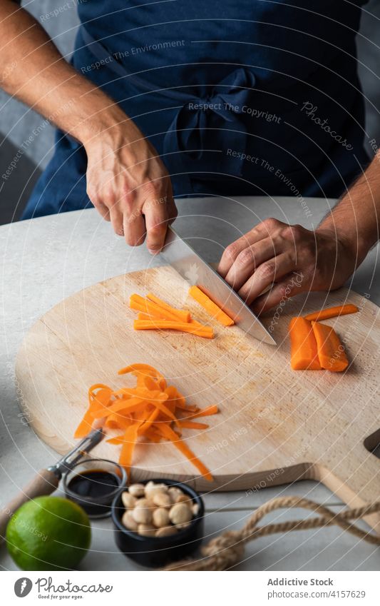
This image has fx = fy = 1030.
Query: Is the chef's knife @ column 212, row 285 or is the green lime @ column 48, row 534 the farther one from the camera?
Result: The chef's knife
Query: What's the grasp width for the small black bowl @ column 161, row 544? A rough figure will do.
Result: 6 centimeters
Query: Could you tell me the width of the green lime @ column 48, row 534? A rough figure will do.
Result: 6 centimeters
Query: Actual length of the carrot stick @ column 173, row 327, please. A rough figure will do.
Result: 8 centimeters
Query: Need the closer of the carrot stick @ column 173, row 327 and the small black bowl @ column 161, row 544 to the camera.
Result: The small black bowl
